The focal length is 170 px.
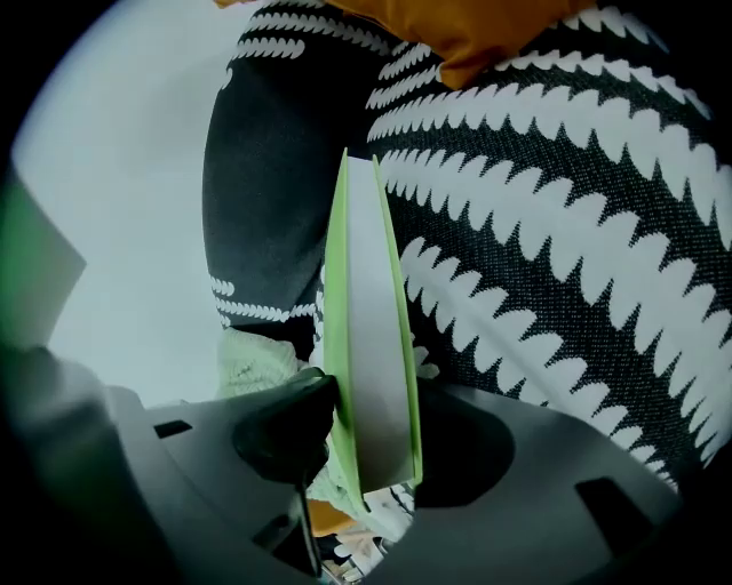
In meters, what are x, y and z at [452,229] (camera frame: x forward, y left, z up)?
(0.102, -0.054, 0.040)

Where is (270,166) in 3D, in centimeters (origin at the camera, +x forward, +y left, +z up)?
(25.5, 18.4, 23.5)

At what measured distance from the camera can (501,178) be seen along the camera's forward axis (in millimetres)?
72

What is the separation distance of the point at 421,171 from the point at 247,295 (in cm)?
46.5

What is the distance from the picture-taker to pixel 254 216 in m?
0.299

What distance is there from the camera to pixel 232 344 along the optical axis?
0.408 m

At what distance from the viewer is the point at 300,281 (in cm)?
41.2

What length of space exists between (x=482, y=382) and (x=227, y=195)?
46.3 cm

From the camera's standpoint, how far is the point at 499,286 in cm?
7.7

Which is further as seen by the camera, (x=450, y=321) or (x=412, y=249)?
(x=412, y=249)

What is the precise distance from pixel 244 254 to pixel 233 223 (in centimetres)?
7.2

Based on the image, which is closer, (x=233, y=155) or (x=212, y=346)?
(x=233, y=155)

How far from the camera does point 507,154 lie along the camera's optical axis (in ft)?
0.217

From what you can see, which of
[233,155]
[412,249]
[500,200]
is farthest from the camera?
[233,155]

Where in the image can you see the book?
(372, 343)

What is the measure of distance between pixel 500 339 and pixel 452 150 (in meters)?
0.129

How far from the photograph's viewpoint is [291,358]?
39.1 cm

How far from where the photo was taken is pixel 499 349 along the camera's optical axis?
75 mm
